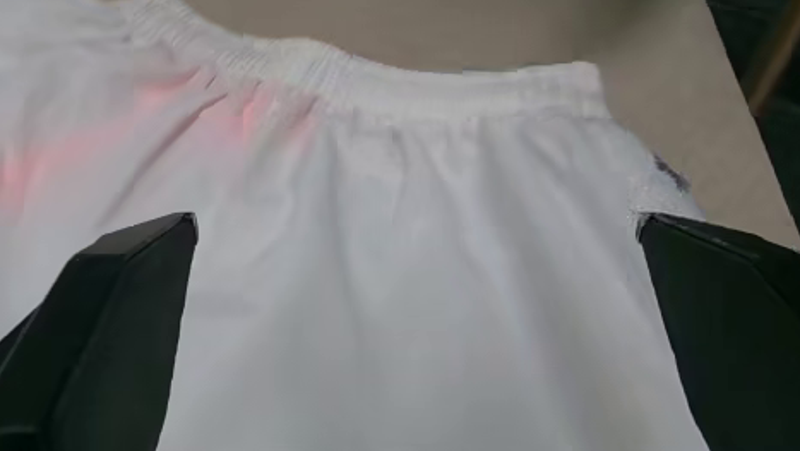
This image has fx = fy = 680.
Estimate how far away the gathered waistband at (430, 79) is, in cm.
29.1
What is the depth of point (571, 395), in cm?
19.3
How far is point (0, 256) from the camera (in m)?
0.23
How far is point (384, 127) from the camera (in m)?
0.27
